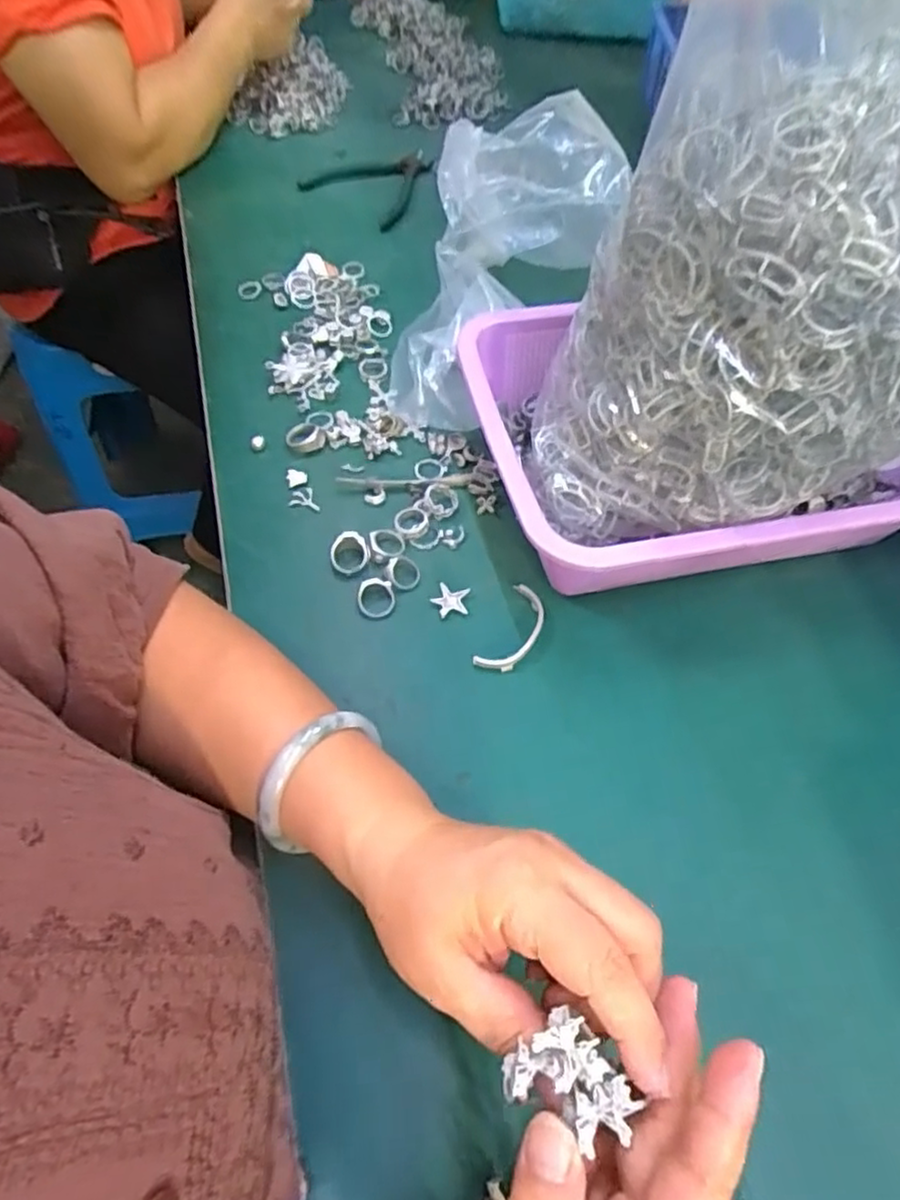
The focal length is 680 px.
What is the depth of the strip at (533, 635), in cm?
41.7
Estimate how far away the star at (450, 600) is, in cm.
42.9
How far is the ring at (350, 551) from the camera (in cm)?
43.8
